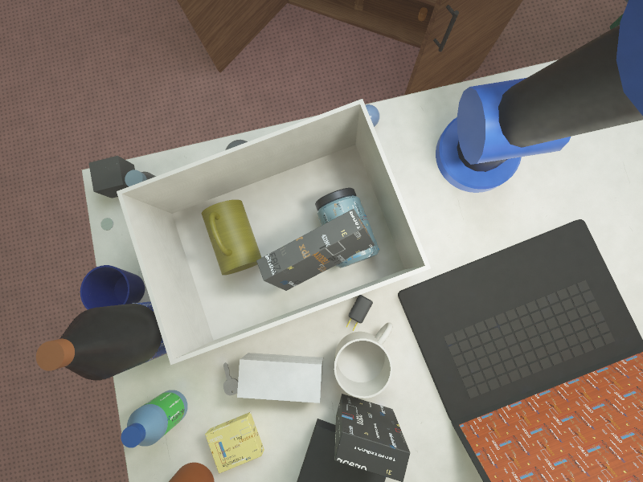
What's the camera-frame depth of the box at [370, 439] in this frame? 19.9 inches
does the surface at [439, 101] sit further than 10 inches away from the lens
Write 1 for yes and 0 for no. 1
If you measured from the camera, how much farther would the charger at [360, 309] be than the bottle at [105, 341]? 8.7 inches
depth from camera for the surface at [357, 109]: 22.3 inches
